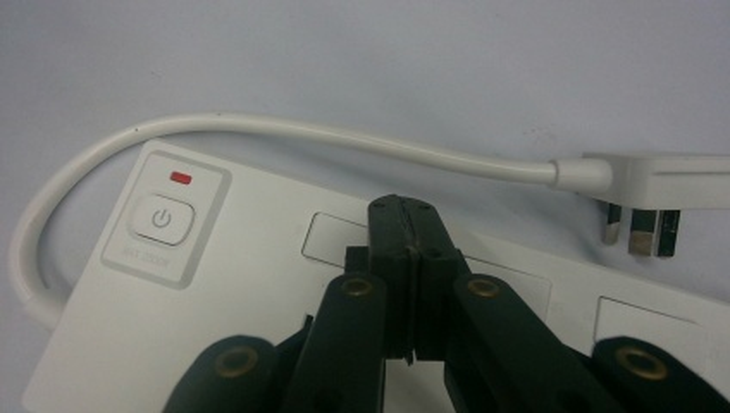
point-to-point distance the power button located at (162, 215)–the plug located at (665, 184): 15.0 centimetres
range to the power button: 11.3 centimetres
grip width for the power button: 1.3 centimetres
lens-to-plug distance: 10.9 centimetres
